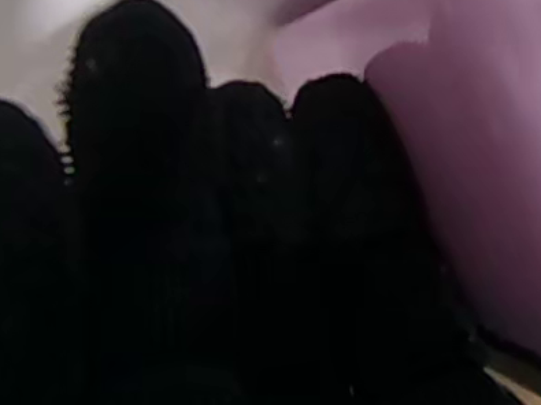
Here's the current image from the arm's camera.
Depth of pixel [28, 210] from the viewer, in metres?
0.074
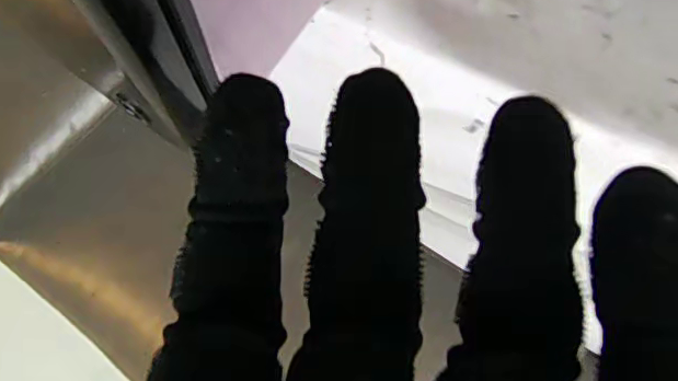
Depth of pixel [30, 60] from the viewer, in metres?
0.539
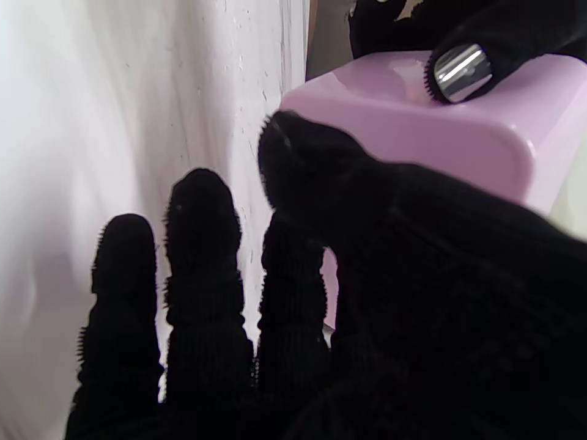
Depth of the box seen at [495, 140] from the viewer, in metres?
0.080
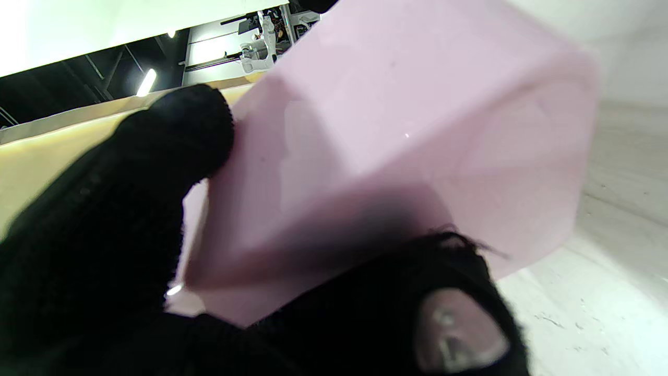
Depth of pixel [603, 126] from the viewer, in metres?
0.140
